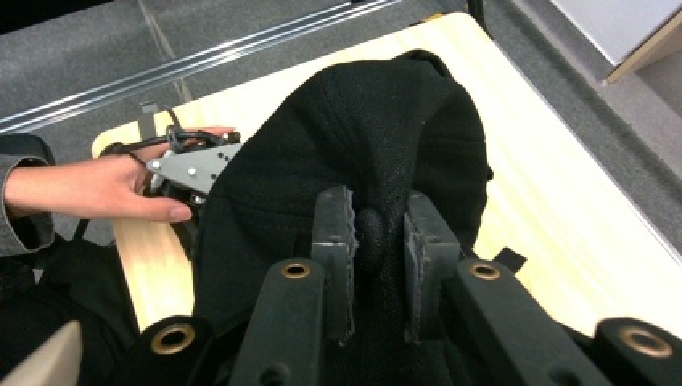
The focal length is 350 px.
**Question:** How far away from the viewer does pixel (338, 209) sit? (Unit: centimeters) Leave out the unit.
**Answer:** 9.9

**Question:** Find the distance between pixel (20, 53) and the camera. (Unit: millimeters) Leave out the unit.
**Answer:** 1219

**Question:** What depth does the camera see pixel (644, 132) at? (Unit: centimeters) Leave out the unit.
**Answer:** 123.9

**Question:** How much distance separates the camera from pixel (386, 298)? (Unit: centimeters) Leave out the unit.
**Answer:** 9.4

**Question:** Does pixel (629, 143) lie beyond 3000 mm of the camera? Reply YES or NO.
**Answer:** NO

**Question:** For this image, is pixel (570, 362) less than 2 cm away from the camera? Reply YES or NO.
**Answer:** NO

